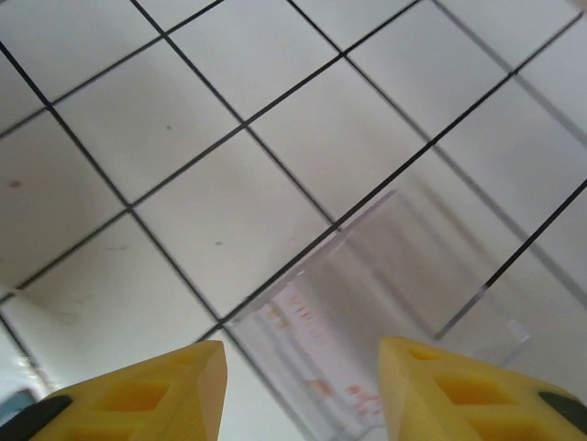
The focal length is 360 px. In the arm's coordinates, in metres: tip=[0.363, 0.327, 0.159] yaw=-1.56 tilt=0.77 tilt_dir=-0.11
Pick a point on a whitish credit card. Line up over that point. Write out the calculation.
Whitish credit card: pixel (316, 368)
Spot straight below the gripper: (275, 346)
Error right in the picture ~ 0.025 m
Error up in the picture ~ -0.013 m
Picture right, in the arm's axes = (cos(yaw), sin(yaw)) = (cos(-1.56), sin(-1.56)) = (0.011, -1.000)
Picture up, in the arm's axes = (-sin(yaw), cos(yaw)) = (1.000, 0.011)
Move = error right * picture right + error up * picture up = 0.025 * (0.011, -1.000) + (-0.013) * (1.000, 0.011) = (-0.013, -0.025) m
Target = tip + move = (0.363, 0.327) + (-0.013, -0.025) = (0.350, 0.302) m
Distance to move = sqrt((-0.013)**2 + (-0.025)**2) = 0.028 m
Lined up before moving (within 0.02 m)? 0.028 >= 0.02, so no
